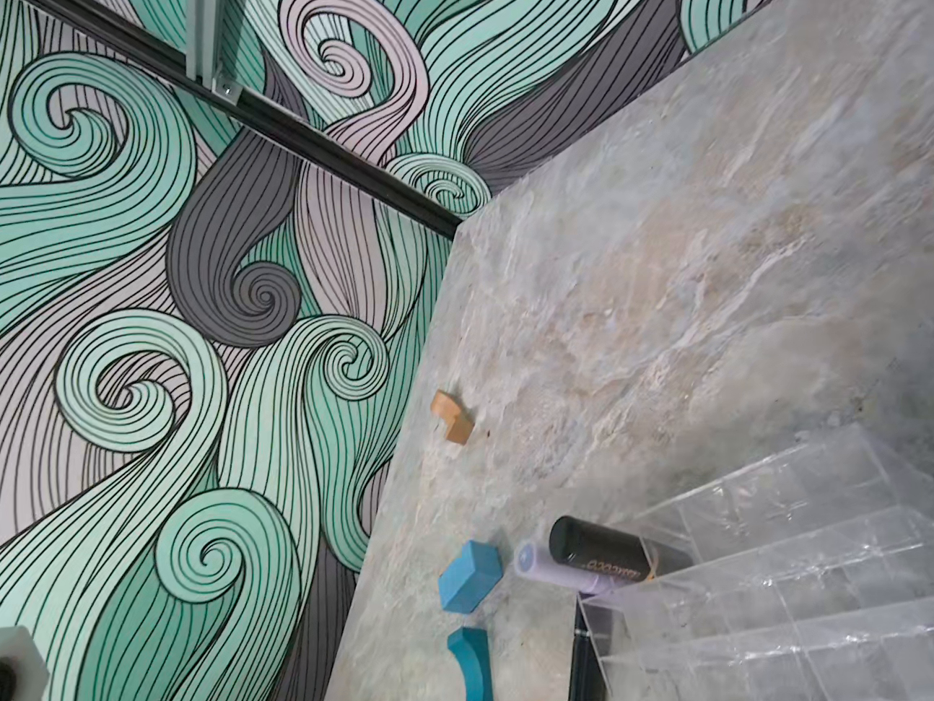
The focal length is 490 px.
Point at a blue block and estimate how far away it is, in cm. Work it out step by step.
Pixel: (469, 578)
Opposite edges: (444, 610), (493, 547)
Span in the image = sqrt((493 - 444)^2 + (610 - 547)^2) = 80 px
Actual span ≈ 6.7 cm
Depth = focal length * actual span / span in the image = 490 * 6.7 / 80 = 41.0 cm
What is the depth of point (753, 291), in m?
0.269
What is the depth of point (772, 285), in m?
0.260
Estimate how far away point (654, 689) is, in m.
0.261
